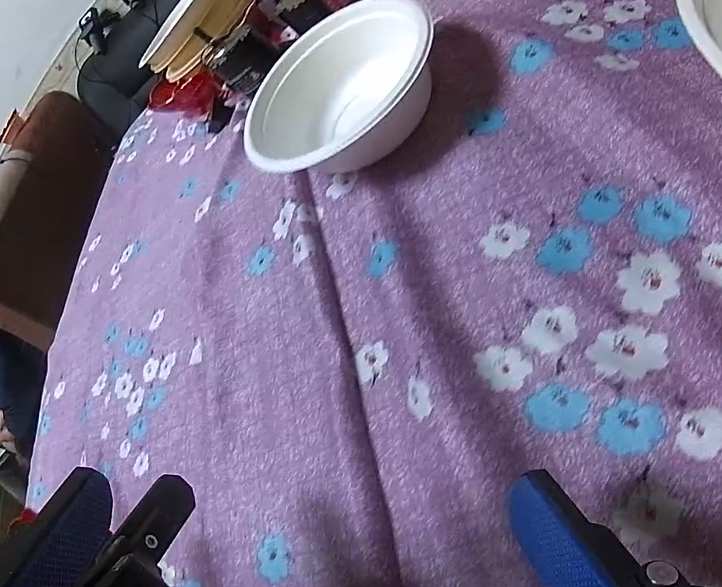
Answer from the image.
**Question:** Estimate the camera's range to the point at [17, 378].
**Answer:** approximately 128.7 cm

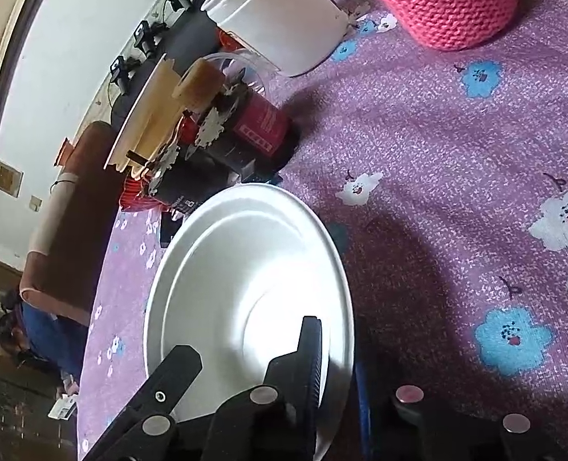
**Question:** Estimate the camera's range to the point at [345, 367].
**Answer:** approximately 8.8 cm

